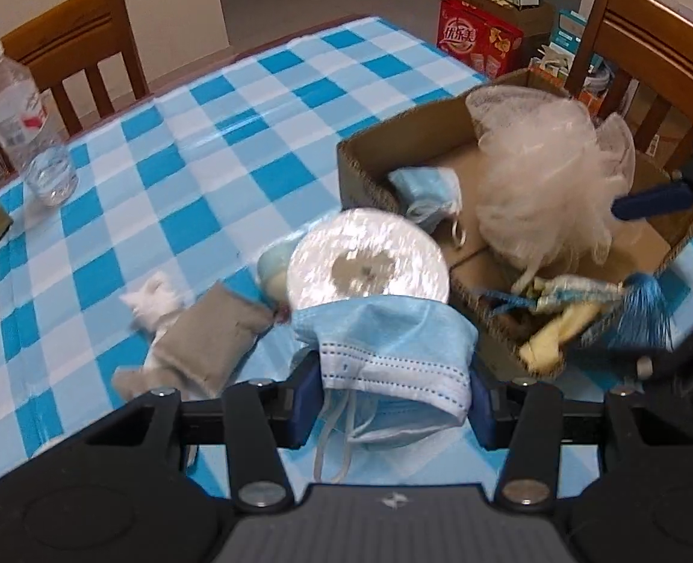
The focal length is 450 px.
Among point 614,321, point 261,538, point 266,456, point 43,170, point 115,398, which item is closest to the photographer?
point 261,538

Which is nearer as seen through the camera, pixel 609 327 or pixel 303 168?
pixel 609 327

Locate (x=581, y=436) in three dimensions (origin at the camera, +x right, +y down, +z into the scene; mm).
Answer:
(52, 36, 87)

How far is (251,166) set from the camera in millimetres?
458

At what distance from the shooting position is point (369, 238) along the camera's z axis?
275 millimetres

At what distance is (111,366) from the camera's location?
34.1 centimetres

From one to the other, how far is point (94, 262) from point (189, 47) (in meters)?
1.843

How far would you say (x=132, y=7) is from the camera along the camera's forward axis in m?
1.498

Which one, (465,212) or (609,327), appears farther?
(465,212)

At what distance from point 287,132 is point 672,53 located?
0.603 meters

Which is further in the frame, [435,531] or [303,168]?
[303,168]

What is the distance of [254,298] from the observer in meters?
0.369

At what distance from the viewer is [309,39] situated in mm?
609

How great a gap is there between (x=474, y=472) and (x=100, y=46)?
89.1cm

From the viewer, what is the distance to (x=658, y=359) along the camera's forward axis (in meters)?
0.141

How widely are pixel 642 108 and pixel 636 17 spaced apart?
0.962 meters

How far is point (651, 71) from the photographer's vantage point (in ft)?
1.769

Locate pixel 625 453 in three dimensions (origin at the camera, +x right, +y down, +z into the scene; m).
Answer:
(0.045, 0.030, 0.060)

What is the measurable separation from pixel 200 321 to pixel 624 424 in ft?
1.028

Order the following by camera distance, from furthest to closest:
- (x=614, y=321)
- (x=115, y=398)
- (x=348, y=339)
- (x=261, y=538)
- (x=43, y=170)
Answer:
(x=43, y=170) > (x=115, y=398) > (x=614, y=321) > (x=348, y=339) > (x=261, y=538)

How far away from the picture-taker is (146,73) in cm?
177.6

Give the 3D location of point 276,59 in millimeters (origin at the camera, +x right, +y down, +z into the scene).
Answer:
(-106, -312, 580)

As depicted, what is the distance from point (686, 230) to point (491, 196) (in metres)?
0.200
